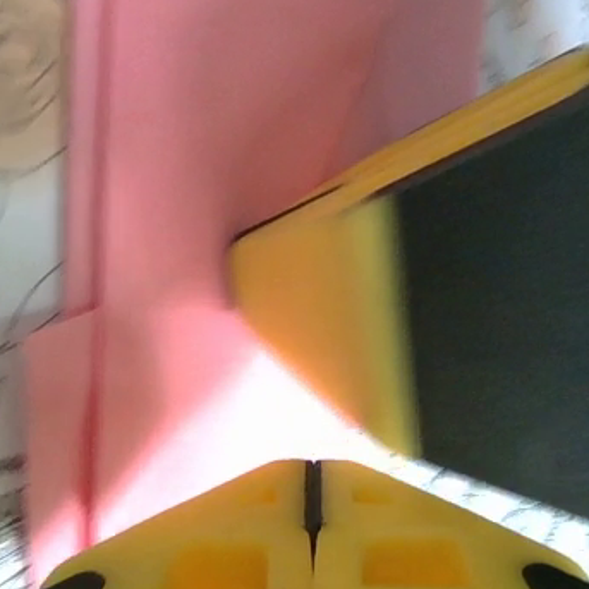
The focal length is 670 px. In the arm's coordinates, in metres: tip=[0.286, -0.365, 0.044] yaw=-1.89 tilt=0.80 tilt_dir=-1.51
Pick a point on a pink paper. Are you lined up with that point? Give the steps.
Pink paper: pixel (291, 14)
Where the gripper would land if it went straight down: (203, 433)
Error right in the picture ≈ 0.019 m
Error up in the picture ≈ 0.070 m
Picture right, in the arm's axes = (cos(yaw), sin(yaw)) = (cos(-1.89), sin(-1.89)) = (-0.314, -0.949)
Picture up, in the arm's axes = (-sin(yaw), cos(yaw)) = (0.949, -0.314)
Move = error right * picture right + error up * picture up = 0.019 * (-0.314, -0.949) + 0.070 * (0.949, -0.314) = (0.060, -0.040) m
New position = tip + move = (0.286, -0.365) + (0.060, -0.040) = (0.346, -0.405) m
Distance to move = sqrt(0.060^2 + (-0.040)^2) = 0.072 m
Lined up (within 0.02 m)? 0.072 >= 0.02, so no
